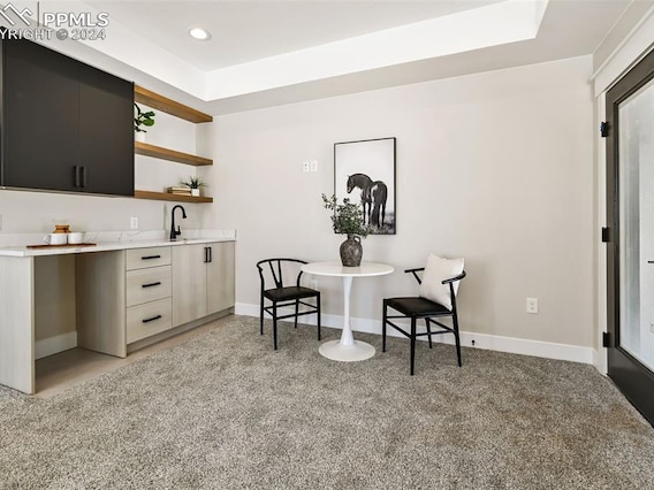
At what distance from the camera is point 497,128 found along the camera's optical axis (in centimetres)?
281

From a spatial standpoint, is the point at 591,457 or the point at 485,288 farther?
the point at 485,288

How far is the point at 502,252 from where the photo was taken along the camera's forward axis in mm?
2828

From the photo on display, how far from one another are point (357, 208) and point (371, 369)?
52.4 inches

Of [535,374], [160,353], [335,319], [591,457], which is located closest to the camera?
[591,457]

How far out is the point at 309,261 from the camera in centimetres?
363

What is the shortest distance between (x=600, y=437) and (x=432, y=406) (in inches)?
31.1

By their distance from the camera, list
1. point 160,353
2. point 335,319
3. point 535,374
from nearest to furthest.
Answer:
point 535,374 → point 160,353 → point 335,319

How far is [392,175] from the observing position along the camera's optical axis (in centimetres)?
318

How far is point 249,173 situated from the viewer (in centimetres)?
390

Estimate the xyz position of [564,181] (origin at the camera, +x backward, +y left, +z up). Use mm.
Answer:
(-2613, -1841, 494)

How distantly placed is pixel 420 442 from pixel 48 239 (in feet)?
9.61

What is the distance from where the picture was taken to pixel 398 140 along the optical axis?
3.17 metres

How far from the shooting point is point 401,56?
2697 mm

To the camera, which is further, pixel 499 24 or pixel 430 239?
pixel 430 239

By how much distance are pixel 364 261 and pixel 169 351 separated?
6.14ft

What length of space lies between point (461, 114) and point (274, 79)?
1727 mm

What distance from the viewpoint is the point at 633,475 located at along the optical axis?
54.7 inches

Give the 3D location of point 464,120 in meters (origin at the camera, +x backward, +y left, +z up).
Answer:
(-2.92, -1.18, 1.07)

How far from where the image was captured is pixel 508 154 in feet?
9.12

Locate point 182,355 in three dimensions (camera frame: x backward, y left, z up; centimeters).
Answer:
(-276, 116, -89)

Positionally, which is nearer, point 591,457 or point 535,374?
point 591,457

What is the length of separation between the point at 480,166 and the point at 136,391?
3.04 m
